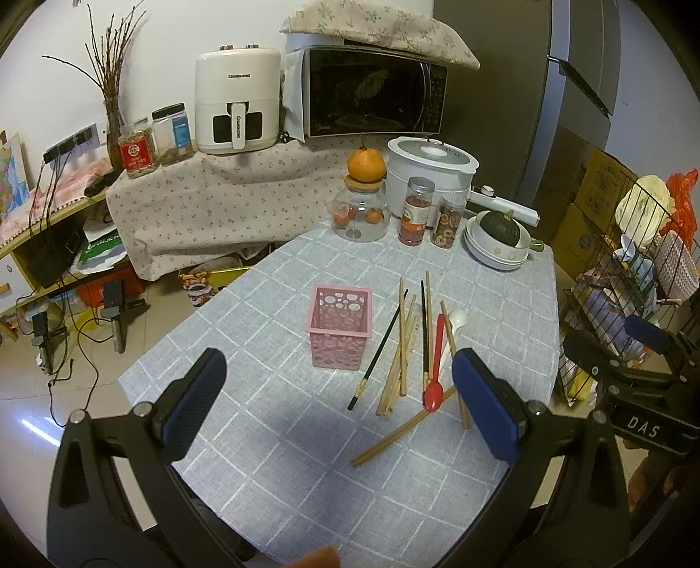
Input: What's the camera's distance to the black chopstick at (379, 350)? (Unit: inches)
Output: About 15.4 inches.
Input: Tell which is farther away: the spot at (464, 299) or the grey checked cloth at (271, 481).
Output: The spot at (464, 299).
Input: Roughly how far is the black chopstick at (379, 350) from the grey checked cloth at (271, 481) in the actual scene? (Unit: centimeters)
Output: About 24.4 centimeters.
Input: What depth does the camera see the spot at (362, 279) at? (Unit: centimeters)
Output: About 50.5 centimeters.
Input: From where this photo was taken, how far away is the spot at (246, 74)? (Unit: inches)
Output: About 18.9 inches.
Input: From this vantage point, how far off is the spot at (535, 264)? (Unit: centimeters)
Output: About 55.5 centimeters.
